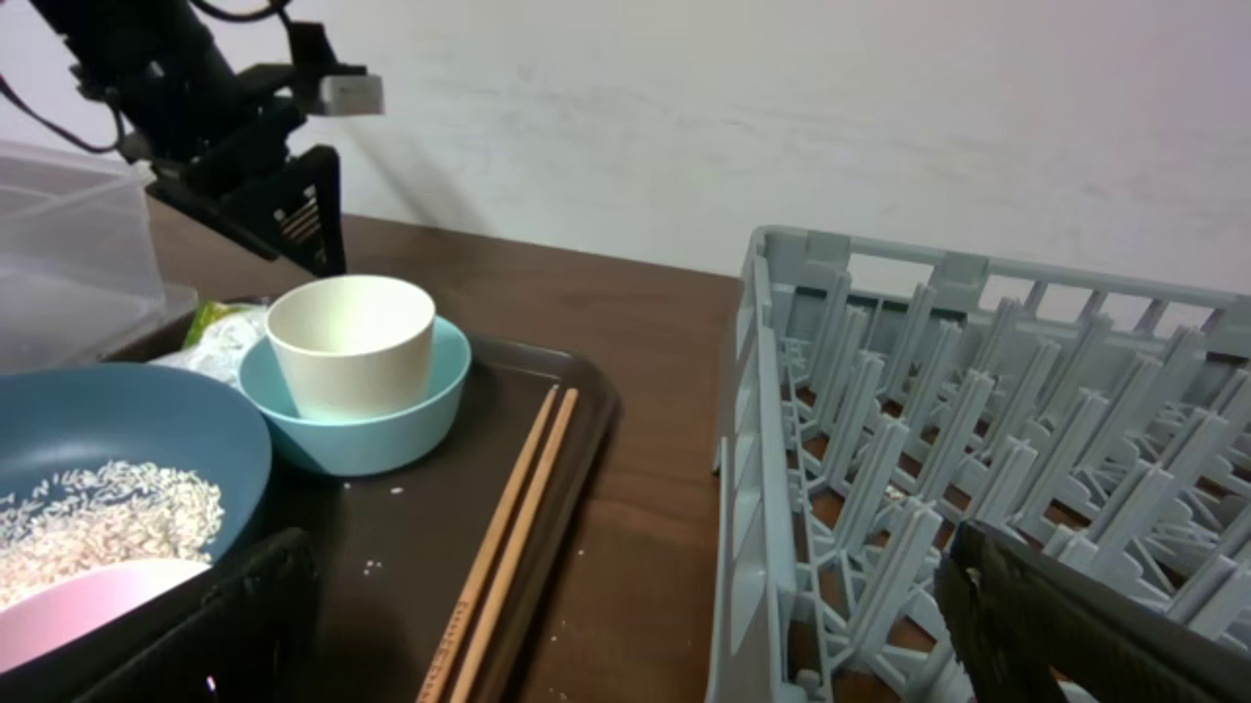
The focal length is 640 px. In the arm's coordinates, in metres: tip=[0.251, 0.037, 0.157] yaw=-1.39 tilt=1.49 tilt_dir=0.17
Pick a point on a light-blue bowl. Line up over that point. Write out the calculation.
Light-blue bowl: pixel (354, 448)
Where the gripper would land: below the picture
Offset right in the picture ≈ -0.118 m
Offset up in the picture ≈ 0.174 m
Picture right, in the arm's axes = (cos(yaw), sin(yaw)) = (cos(-1.39), sin(-1.39)) = (0.180, -0.984)
Picture up, in the arm's axes = (-sin(yaw), cos(yaw)) = (0.984, 0.180)
Move = offset right · picture right + offset up · picture up = -0.118 · (0.180, -0.984) + 0.174 · (0.984, 0.180) = (0.150, 0.147) m
New position = tip + move = (0.251, 0.037) + (0.150, 0.147) = (0.401, 0.184) m
Length of the move = √(0.150² + 0.147²) = 0.210 m
Already lined up (within 0.02 m)? 0.210 ≥ 0.02, so no
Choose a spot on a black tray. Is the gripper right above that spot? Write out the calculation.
Black tray: pixel (401, 518)
Where the gripper would land: below the picture
Offset right in the picture ≈ -0.096 m
Offset up in the picture ≈ 0.164 m
Picture right, in the arm's axes = (cos(yaw), sin(yaw)) = (cos(-1.39), sin(-1.39)) = (0.180, -0.984)
Picture up, in the arm's axes = (-sin(yaw), cos(yaw)) = (0.984, 0.180)
Move = offset right · picture right + offset up · picture up = -0.096 · (0.180, -0.984) + 0.164 · (0.984, 0.180) = (0.144, 0.124) m
New position = tip + move = (0.251, 0.037) + (0.144, 0.124) = (0.395, 0.161) m
Length of the move = √(0.144² + 0.124²) = 0.190 m
Lined up (within 0.02 m)? 0.190 ≥ 0.02, so no
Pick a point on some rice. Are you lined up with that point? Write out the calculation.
Rice: pixel (141, 510)
Where the gripper would land: below the picture
Offset right in the picture ≈ -0.210 m
Offset up in the picture ≈ 0.149 m
Picture right, in the arm's axes = (cos(yaw), sin(yaw)) = (cos(-1.39), sin(-1.39)) = (0.180, -0.984)
Picture up, in the arm's axes = (-sin(yaw), cos(yaw)) = (0.984, 0.180)
Move = offset right · picture right + offset up · picture up = -0.210 · (0.180, -0.984) + 0.149 · (0.984, 0.180) = (0.109, 0.233) m
New position = tip + move = (0.251, 0.037) + (0.109, 0.233) = (0.360, 0.270) m
Length of the move = √(0.109² + 0.233²) = 0.257 m
Lined up (within 0.02 m)? 0.257 ≥ 0.02, so no
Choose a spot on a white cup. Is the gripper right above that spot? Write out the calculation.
White cup: pixel (348, 325)
Where the gripper would land: below the picture
Offset right in the picture ≈ -0.135 m
Offset up in the picture ≈ 0.227 m
Picture right, in the arm's axes = (cos(yaw), sin(yaw)) = (cos(-1.39), sin(-1.39)) = (0.180, -0.984)
Picture up, in the arm's axes = (-sin(yaw), cos(yaw)) = (0.984, 0.180)
Move = offset right · picture right + offset up · picture up = -0.135 · (0.180, -0.984) + 0.227 · (0.984, 0.180) = (0.199, 0.174) m
New position = tip + move = (0.251, 0.037) + (0.199, 0.174) = (0.450, 0.211) m
Length of the move = √(0.199² + 0.174²) = 0.264 m
Lined up (within 0.02 m)? 0.264 ≥ 0.02, so no
